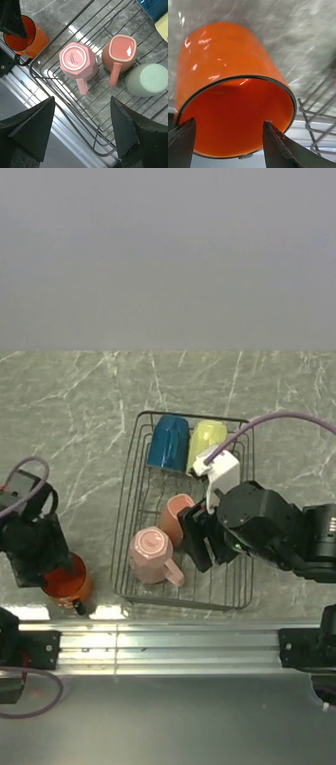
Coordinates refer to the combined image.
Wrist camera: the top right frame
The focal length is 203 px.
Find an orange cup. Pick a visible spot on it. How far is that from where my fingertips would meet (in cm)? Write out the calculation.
Where the fingertips would meet: pixel (228, 124), depth ≈ 14.9 cm
Orange cup: pixel (222, 68), depth ≈ 12.1 cm
Ahead = object depth - fingertip depth = 12.1 - 14.9 = -2.8 cm
Right of the fingertips ≈ -0.3 cm
Down from the fingertips ≈ -3.7 cm
Straight-line distance = √(ahead² + right² + down²) = √((-2.8)² + (-0.3)² + (-3.7)²) = 4.6 cm
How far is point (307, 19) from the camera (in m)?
0.192
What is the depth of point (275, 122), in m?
0.172
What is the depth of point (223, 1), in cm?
16.4
